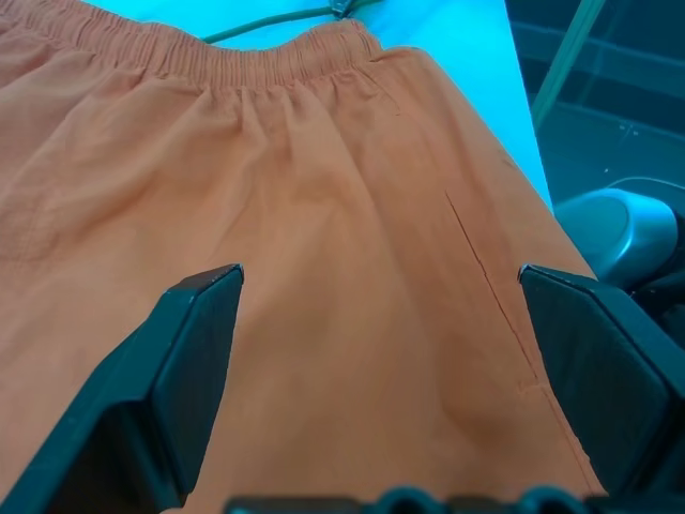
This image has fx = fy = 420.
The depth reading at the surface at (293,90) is 23 cm.
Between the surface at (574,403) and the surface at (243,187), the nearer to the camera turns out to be the surface at (574,403).
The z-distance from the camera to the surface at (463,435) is 13 cm.
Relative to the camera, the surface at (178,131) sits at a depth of 22 cm.
